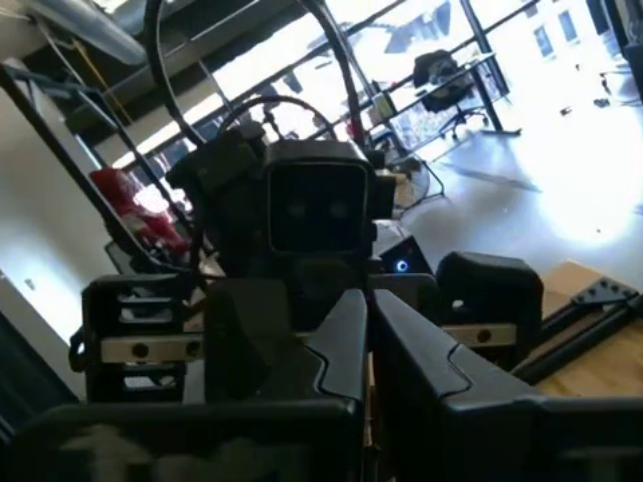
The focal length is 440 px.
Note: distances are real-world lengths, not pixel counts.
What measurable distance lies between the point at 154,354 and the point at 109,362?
0.057 ft

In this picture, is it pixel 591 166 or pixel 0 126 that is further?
pixel 0 126

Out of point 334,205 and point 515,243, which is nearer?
point 334,205

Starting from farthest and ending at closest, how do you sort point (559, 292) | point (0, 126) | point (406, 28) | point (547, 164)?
point (406, 28), point (0, 126), point (547, 164), point (559, 292)

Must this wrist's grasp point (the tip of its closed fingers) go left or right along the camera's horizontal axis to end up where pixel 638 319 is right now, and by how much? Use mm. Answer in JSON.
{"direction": "right", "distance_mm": 399}

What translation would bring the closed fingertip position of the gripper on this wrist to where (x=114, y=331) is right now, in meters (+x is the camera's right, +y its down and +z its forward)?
(-0.096, 0.019, 0.067)

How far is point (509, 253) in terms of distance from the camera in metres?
2.487

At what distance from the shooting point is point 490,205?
10.384 ft

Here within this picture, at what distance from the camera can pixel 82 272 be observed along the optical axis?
3.916 meters

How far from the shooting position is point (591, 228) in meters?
2.257

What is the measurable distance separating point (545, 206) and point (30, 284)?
12.357 feet

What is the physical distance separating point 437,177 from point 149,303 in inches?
169.08

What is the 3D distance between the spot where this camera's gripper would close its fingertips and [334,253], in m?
0.091

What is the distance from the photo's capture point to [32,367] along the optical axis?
3.034 metres

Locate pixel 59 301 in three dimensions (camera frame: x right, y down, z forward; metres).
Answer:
(-2.106, 0.490, 3.548)

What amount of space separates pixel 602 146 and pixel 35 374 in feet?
13.907

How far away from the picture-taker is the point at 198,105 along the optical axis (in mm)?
4326

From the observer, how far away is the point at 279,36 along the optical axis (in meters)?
4.236

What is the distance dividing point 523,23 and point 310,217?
16.231 ft

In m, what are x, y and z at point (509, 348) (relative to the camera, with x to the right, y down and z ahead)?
(0.082, 0.047, 0.187)

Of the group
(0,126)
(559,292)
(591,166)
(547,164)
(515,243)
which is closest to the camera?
(559,292)

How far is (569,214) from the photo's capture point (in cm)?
248.2

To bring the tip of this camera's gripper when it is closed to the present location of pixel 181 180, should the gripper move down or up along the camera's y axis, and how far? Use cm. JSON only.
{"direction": "up", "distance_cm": 5.1}

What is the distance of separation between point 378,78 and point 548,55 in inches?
67.44

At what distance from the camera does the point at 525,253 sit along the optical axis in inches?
94.26

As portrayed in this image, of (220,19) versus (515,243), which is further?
(220,19)

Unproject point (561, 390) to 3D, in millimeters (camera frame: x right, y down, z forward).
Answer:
(298, 185, 530)
